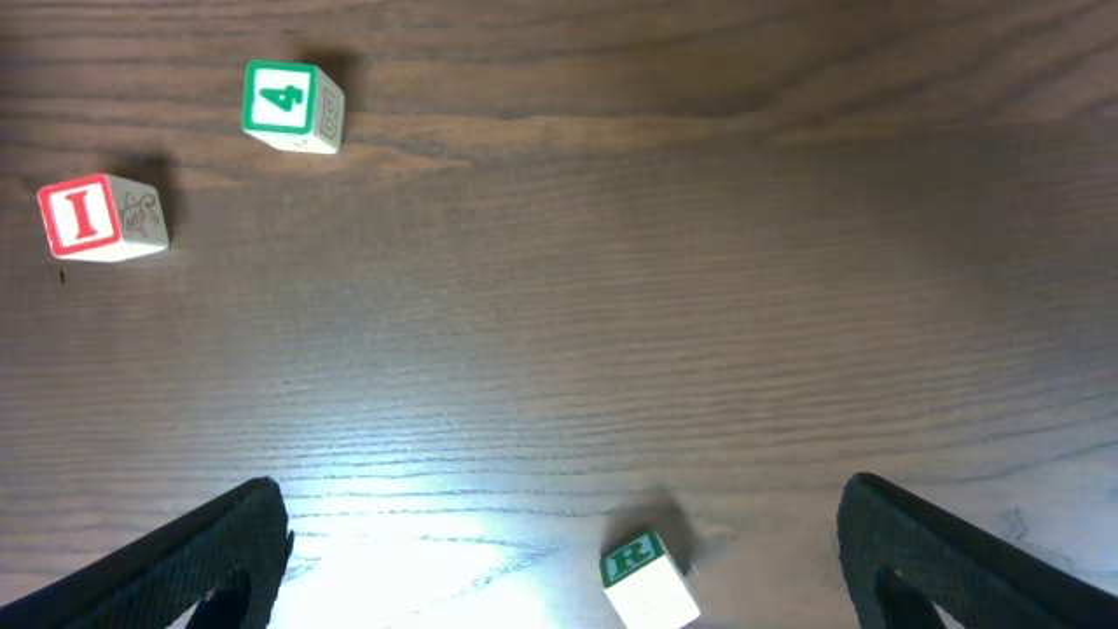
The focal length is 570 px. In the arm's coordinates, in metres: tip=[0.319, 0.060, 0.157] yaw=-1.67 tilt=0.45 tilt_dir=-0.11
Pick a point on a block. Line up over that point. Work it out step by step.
Block: pixel (102, 210)
Where the gripper would land: (554, 394)
Offset right in the image ≈ -0.187 m
Offset up in the image ≈ 0.079 m
Image right, in the arm's axes = (cos(yaw), sin(yaw)) = (cos(-1.67), sin(-1.67)) = (-0.099, -0.995)
Image up, in the arm's axes = (-sin(yaw), cos(yaw)) = (0.995, -0.099)
Move = offset right × image right + offset up × image up = -0.187 × (-0.099, -0.995) + 0.079 × (0.995, -0.099) = (0.097, 0.178) m
New position = tip + move = (0.319, 0.060) + (0.097, 0.178) = (0.416, 0.238) m
Distance to move = √(0.097² + 0.178²) = 0.203 m
Already lined up (within 0.02 m)? 0.203 ≥ 0.02, so no
